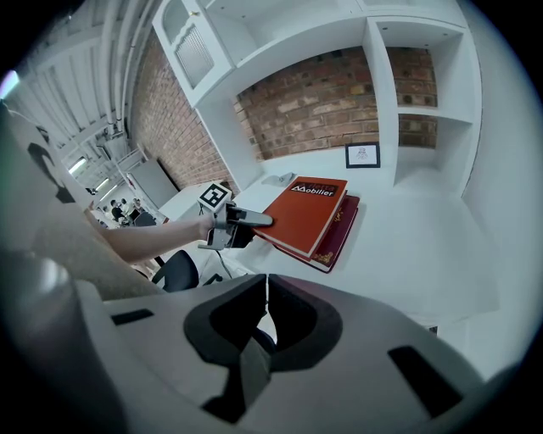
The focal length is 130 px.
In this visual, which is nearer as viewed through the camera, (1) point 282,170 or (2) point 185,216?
(1) point 282,170

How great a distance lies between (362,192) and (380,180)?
0.374ft

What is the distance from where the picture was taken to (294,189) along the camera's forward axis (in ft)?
1.229

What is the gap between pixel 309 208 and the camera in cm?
29.8

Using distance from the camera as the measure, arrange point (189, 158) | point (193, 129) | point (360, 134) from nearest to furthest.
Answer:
point (360, 134), point (193, 129), point (189, 158)

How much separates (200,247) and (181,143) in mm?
1526

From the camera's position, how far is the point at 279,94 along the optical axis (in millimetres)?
528

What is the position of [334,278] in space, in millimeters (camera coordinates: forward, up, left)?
(235, -139, -137)

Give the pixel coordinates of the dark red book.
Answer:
(339, 230)

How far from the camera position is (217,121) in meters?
0.556

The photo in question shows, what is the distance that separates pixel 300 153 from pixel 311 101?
0.967 ft

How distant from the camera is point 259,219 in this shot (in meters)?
0.302

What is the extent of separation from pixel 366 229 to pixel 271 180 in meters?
0.499

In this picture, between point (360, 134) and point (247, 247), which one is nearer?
point (247, 247)

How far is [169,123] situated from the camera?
3.428 ft

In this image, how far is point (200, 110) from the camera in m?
0.472

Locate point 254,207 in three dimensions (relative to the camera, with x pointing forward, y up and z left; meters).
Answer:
(0.563, 0.023, 0.068)

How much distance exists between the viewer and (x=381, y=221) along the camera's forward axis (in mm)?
277
